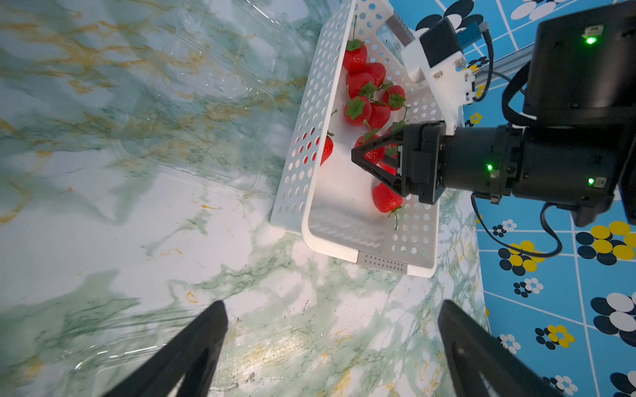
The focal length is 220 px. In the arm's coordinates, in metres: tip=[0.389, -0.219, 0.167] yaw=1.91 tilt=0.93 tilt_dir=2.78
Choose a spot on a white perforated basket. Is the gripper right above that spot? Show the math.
White perforated basket: at (325, 208)
Where the gripper would land: (224, 270)
Offset right in the picture ≈ 0.117 m
Offset up in the picture ≈ 0.061 m
Picture right, in the arm's axes = (cos(yaw), sin(yaw)) = (cos(1.91), sin(1.91)) = (-0.333, 0.943)
Picture up, in the arm's axes = (-sin(yaw), cos(yaw)) = (-0.943, -0.333)
Move = offset right · picture right + offset up · picture up = 0.117 · (-0.333, 0.943) + 0.061 · (-0.943, -0.333) = (-0.096, 0.090) m
New position = tip + move = (0.389, -0.219) + (-0.096, 0.090) = (0.293, -0.129) m
Length of the move = √((-0.096)² + 0.090²) = 0.132 m
Lined up (within 0.02 m)? 0.132 ≥ 0.02, so no
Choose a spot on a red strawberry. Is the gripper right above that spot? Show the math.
Red strawberry: at (358, 106)
Where the gripper would land: (224, 270)
Offset right in the picture ≈ 0.140 m
Offset up in the picture ≈ 0.185 m
Picture right, in the arm's axes = (cos(yaw), sin(yaw)) = (cos(1.91), sin(1.91)) = (-0.333, 0.943)
Picture up, in the arm's axes = (-sin(yaw), cos(yaw)) = (-0.943, -0.333)
Move = offset right · picture right + offset up · picture up = 0.140 · (-0.333, 0.943) + 0.185 · (-0.943, -0.333) = (-0.221, 0.070) m
New position = tip + move = (0.389, -0.219) + (-0.221, 0.070) = (0.168, -0.149) m
Length of the move = √((-0.221)² + 0.070²) = 0.232 m
Lined up (within 0.02 m)? 0.232 ≥ 0.02, so no
